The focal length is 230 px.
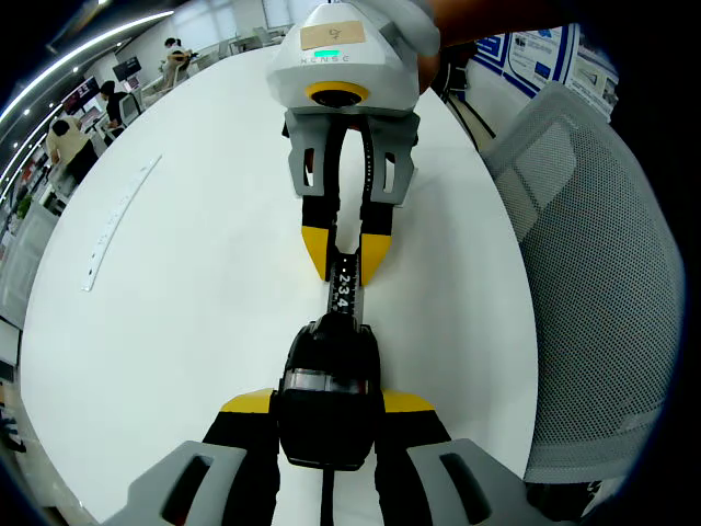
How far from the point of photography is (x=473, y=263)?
199 mm

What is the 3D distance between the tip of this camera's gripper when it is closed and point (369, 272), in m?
0.090

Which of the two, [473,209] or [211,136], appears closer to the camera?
[473,209]

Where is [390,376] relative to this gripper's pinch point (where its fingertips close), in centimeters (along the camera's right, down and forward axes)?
(3.6, 1.6, 4.8)

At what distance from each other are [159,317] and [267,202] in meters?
0.173

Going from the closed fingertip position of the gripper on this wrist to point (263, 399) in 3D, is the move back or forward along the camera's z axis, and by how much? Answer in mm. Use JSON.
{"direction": "back", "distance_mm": 29}

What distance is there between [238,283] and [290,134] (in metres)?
0.136

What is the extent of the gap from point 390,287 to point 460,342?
77mm

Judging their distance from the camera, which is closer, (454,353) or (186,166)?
(454,353)

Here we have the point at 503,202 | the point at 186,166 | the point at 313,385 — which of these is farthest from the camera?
the point at 186,166

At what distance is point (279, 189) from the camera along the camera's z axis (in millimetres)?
246

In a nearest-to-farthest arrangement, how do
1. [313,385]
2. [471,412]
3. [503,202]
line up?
[313,385]
[471,412]
[503,202]

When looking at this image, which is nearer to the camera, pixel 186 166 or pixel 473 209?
pixel 473 209

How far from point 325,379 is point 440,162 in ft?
0.972

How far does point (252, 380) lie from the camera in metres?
0.165

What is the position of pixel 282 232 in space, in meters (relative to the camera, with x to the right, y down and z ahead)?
(-0.055, -0.045, 0.220)

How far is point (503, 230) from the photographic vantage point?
21.4 cm

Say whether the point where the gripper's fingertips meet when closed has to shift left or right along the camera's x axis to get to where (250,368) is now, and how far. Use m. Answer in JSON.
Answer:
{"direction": "left", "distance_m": 0.075}

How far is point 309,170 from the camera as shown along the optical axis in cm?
15.9

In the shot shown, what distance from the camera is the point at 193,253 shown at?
21.7cm

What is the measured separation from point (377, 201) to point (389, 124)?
5.4 centimetres

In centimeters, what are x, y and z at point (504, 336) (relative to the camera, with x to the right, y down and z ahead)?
(15.2, 5.3, 16.8)

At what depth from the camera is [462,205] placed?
0.748 ft

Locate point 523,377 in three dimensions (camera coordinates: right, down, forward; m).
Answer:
(0.172, 0.092, 0.150)

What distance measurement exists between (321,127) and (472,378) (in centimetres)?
22.5

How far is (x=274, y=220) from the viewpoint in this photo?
0.745ft

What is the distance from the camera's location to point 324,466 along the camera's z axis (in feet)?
0.255
